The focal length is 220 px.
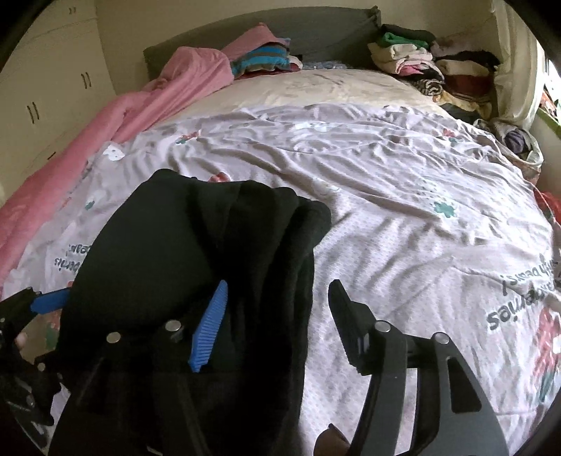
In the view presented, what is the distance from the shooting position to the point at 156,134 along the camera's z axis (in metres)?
0.516

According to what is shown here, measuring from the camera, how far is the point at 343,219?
202 millimetres

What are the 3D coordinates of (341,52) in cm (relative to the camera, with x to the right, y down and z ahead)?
(49.4, -141.0, 121.3)

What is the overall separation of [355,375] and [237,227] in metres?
0.128

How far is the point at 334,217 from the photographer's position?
20.5 cm

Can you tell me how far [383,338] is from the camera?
6.6 centimetres

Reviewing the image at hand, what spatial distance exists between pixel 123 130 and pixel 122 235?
0.763 m

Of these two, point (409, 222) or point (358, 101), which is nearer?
point (409, 222)

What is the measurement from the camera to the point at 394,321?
0.132 meters

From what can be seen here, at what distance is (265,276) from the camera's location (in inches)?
4.75

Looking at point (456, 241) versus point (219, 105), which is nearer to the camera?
point (456, 241)

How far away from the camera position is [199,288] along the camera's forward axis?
0.119 m

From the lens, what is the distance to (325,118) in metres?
0.387

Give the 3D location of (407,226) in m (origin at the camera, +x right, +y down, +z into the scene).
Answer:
(0.128, -0.004, 0.187)

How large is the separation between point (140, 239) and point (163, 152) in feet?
1.115

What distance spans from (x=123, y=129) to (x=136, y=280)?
822mm

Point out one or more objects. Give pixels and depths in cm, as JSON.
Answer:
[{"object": "black garment", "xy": [182, 267], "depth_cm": 12.9}]

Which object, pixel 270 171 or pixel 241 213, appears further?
pixel 270 171
